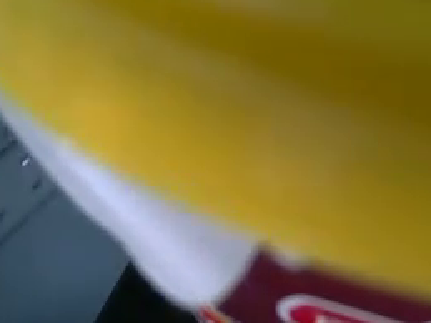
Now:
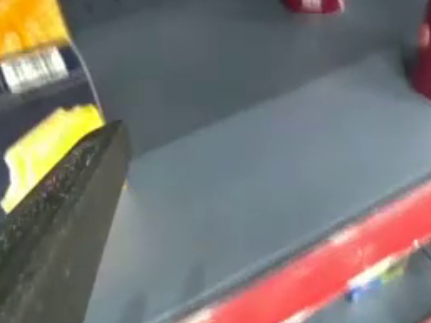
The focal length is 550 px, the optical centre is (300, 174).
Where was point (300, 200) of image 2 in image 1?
out of view
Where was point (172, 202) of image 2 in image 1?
out of view
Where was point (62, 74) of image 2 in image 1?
out of view
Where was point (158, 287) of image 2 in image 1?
out of view
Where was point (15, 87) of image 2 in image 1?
out of view
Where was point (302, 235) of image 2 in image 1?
out of view
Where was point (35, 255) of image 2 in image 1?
on the gripper
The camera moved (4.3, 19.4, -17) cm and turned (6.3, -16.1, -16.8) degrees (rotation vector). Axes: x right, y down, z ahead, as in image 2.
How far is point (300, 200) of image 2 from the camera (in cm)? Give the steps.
Same point in image 1: out of view, so can't triangulate
Estimated depth ≈ 37.5 cm
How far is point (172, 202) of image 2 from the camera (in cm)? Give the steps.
Same point in image 1: out of view, so can't triangulate
Estimated depth ≈ 36.8 cm
